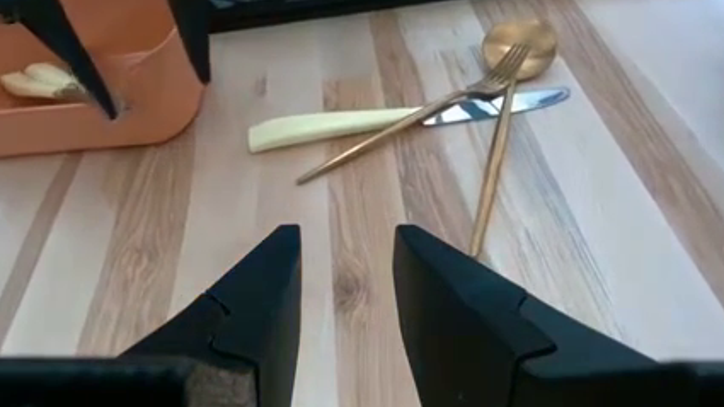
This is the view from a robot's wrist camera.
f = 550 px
- If this photo were cut into a left photo and a right photo, which one, right or left, would the gold fork at 491,84 mostly be missing from?
= left
- To switch this shot from landscape to portrait, suppose you rotate it a quarter turn to the right, clockwise. Would the gold fork at 491,84 then sit above or below the knife handle at 276,133?
= below
